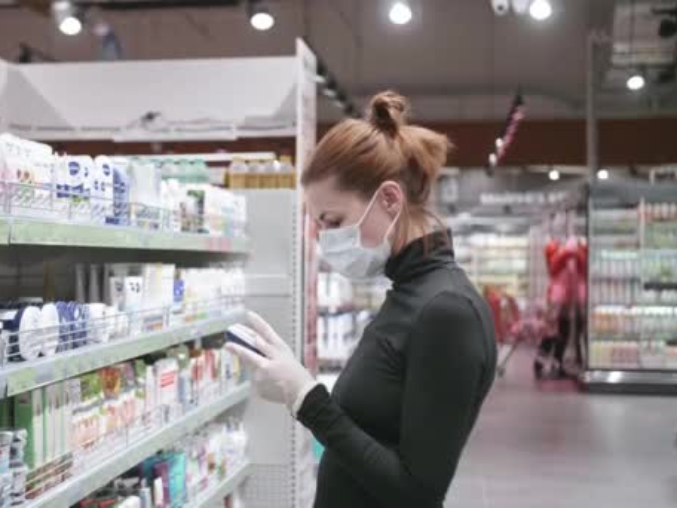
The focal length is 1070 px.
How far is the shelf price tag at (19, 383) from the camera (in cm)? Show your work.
Opposite edges: (7, 383), (34, 383)
Actual size ≈ 6.5 cm
Size in the image = 34 - 7 = 27 px
Depth = focal length × actual size / size in the image = 1070 × 6.5 / 27 = 257.6 cm
